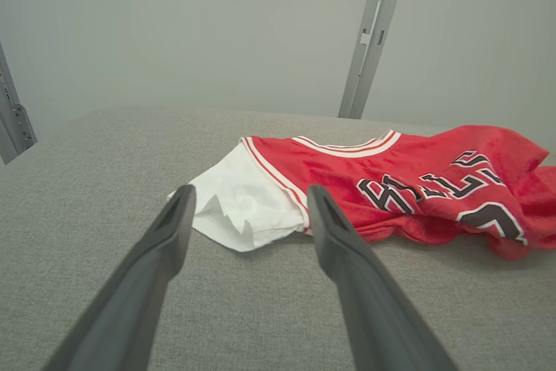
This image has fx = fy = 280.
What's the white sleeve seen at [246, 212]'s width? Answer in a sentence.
I'd say 3.5 inches.
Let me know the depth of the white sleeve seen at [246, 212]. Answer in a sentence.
It's 10.5 inches away.
